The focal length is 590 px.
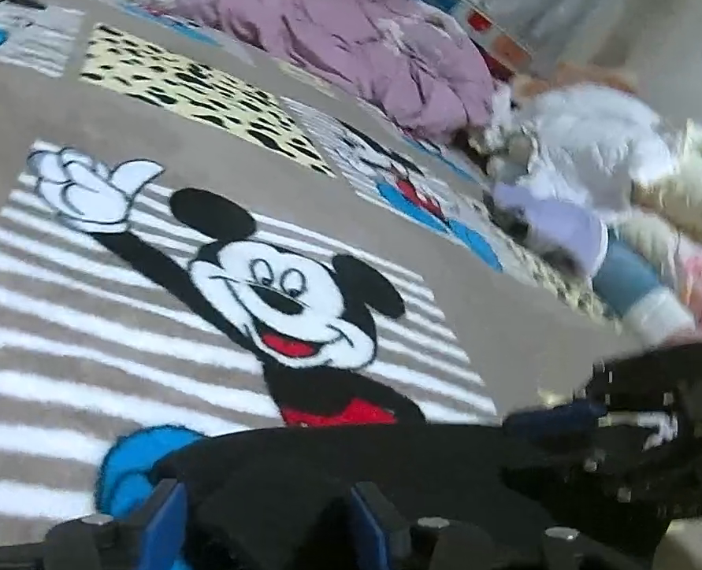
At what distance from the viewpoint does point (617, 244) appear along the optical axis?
1.013 m

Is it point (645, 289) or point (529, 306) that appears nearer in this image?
point (529, 306)

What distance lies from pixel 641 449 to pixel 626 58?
2011 mm

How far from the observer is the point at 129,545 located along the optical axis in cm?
9.4

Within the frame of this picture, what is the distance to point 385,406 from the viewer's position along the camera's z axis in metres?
0.283

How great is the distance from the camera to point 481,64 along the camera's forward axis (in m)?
1.490

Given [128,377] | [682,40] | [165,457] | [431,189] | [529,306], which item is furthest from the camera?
[682,40]

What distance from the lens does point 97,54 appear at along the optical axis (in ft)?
1.759

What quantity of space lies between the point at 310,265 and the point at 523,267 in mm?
488

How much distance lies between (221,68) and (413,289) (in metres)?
0.516

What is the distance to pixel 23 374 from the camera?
0.167 metres

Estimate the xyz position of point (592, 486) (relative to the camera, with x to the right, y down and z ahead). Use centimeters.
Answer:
(11.9, 9.2, 25.4)

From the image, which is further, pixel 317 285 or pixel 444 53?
pixel 444 53

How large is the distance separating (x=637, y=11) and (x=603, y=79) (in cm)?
52.9

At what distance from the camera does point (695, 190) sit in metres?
0.921

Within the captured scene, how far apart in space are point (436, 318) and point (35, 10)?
58.1cm

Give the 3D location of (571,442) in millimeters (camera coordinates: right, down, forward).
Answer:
(116, 77, 281)

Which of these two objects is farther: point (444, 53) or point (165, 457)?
point (444, 53)

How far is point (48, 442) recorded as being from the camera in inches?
5.99

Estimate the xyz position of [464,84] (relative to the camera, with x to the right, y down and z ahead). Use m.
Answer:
(0.292, -0.503, 1.397)

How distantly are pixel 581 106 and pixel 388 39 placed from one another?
488 mm

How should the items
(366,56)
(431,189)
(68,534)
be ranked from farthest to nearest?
1. (366,56)
2. (431,189)
3. (68,534)

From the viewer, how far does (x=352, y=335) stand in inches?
12.54
